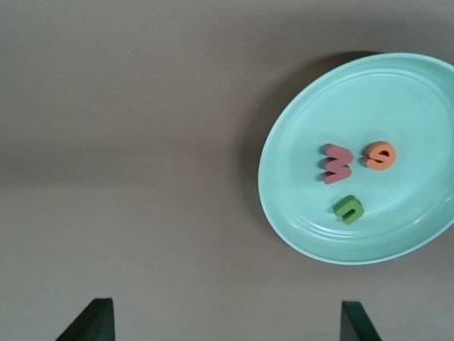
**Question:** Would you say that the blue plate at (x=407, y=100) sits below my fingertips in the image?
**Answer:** No.

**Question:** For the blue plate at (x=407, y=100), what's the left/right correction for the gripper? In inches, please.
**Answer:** Right: 5.3in.

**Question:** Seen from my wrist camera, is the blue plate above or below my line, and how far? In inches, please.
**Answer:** Up: 3.8in.

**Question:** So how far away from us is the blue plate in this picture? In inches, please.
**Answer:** 12.3in.

